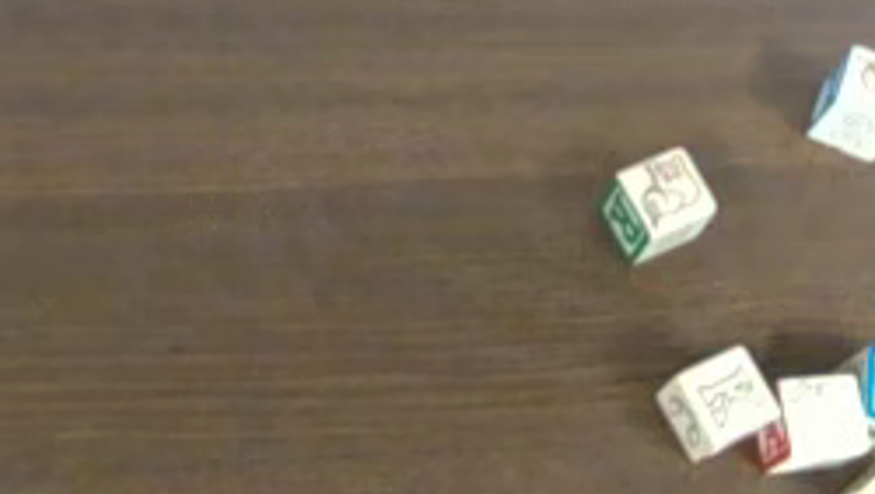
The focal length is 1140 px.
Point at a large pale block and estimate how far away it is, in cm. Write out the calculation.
Position in the image: (715, 401)
Edge pixels: (674, 425), (764, 380)
Apparent size = sqrt((764 - 674)^2 + (425 - 380)^2) = 101 px
True size ≈ 3.7 cm
Distance from the camera = focal length * true size / apparent size = 1140 * 3.7 / 101 = 41.8 cm
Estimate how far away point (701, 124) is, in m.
0.486
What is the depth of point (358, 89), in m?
0.480
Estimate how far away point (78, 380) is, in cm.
43.7
